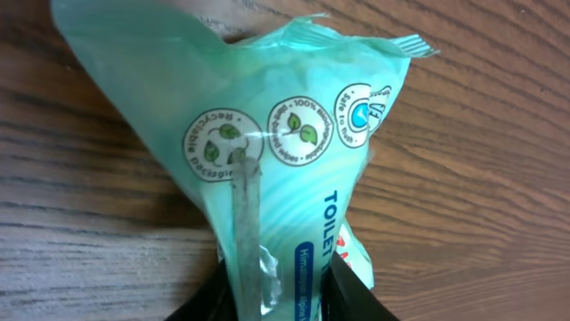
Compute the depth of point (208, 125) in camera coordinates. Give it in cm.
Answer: 7.1 cm
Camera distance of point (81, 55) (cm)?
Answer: 7.1 cm
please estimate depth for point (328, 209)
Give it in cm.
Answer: 7.9 cm
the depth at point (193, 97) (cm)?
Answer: 7.3 cm
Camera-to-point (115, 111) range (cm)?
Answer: 8.2 cm
